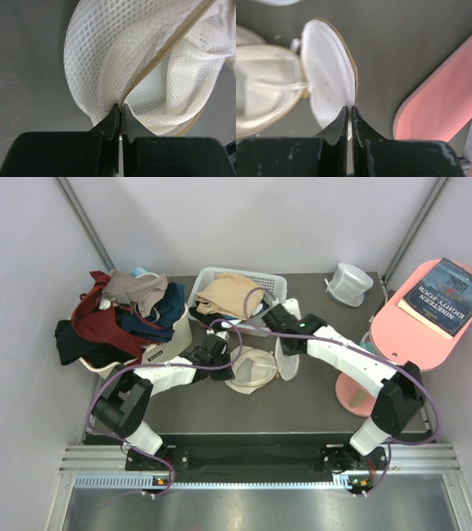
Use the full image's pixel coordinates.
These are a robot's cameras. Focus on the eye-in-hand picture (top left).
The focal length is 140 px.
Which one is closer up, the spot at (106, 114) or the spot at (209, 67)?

the spot at (106, 114)

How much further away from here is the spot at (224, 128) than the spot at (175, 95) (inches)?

4.1 inches

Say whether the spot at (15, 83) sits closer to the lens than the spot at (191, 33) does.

yes

